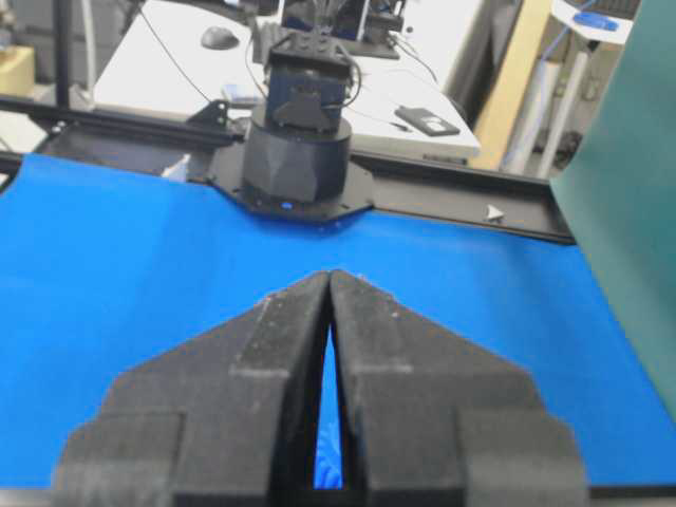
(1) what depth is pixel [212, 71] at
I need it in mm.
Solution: 1218
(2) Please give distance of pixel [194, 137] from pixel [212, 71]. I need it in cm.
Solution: 35.1
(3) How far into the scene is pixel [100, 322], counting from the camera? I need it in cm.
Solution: 56.8
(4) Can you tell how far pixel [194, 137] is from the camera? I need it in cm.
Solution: 91.4
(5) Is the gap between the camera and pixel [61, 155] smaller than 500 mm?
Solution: No.
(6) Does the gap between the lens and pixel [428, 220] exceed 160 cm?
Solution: No.
